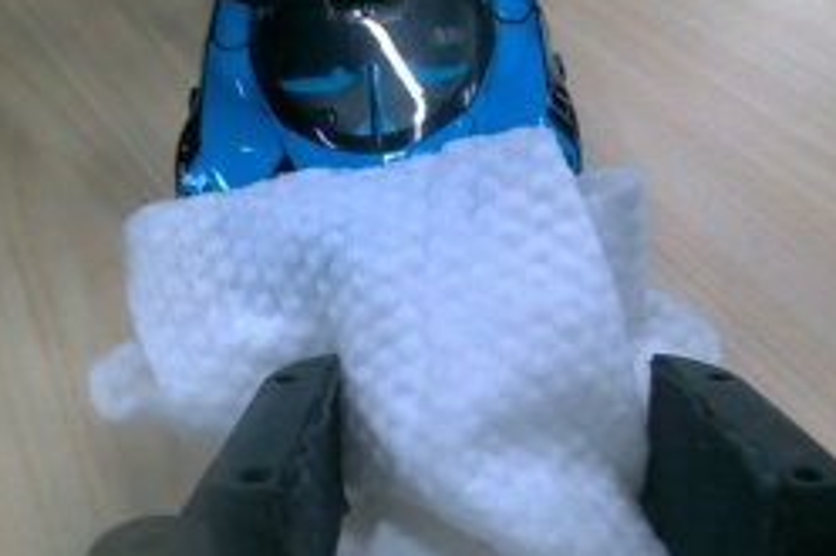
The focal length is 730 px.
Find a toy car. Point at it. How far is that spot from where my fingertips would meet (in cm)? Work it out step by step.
Where the fingertips would meet: pixel (487, 426), depth ≈ 11.2 cm
Toy car: pixel (392, 62), depth ≈ 12.4 cm
Ahead = object depth - fingertip depth = 12.4 - 11.2 = 1.2 cm
Right of the fingertips ≈ -1.5 cm
Down from the fingertips ≈ -6.1 cm
Total distance = √(ahead² + right² + down²) = √(1.2² + (-1.5)² + (-6.1)²) = 6.4 cm
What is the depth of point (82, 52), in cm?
17.3
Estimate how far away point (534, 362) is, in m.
0.08
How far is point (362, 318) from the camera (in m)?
0.09
